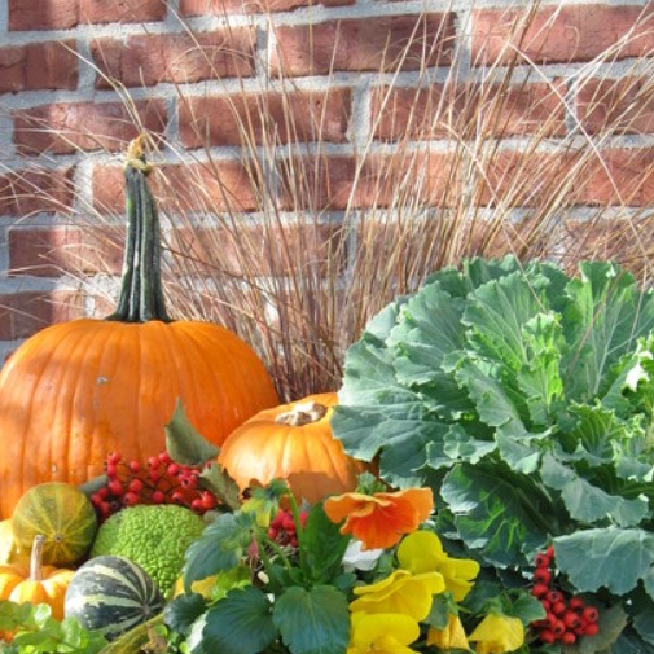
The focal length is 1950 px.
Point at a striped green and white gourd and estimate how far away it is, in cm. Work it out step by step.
Location: (112, 595)
Edges: (66, 595), (162, 596)
Apparent size = sqrt((162 - 66)^2 + (596 - 595)^2) = 96 px
Real size: about 7.7 cm
Distance = focal length * real size / apparent size = 1950 * 7.7 / 96 = 156.4 cm
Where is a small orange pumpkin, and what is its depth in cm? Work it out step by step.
Location: (292, 450)
Edges: (223, 443), (361, 462)
Apparent size = sqrt((361 - 223)^2 + (462 - 443)^2) = 139 px
Real size: about 12.7 cm
Distance = focal length * real size / apparent size = 1950 * 12.7 / 139 = 178.2 cm
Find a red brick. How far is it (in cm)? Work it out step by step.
Location: (468, 110)
Edges: (372, 113), (563, 108)
Apparent size = sqrt((563 - 372)^2 + (113 - 108)^2) = 191 px
Real size: about 20.0 cm
Distance = focal length * real size / apparent size = 1950 * 20.0 / 191 = 204.2 cm
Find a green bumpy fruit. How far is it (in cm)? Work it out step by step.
Location: (150, 539)
Edges: (96, 536), (193, 541)
Apparent size = sqrt((193 - 96)^2 + (541 - 536)^2) = 97 px
Real size: about 8.3 cm
Distance = focal length * real size / apparent size = 1950 * 8.3 / 97 = 166.9 cm
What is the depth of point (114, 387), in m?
1.838
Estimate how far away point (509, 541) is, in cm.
160.2
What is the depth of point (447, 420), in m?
1.678
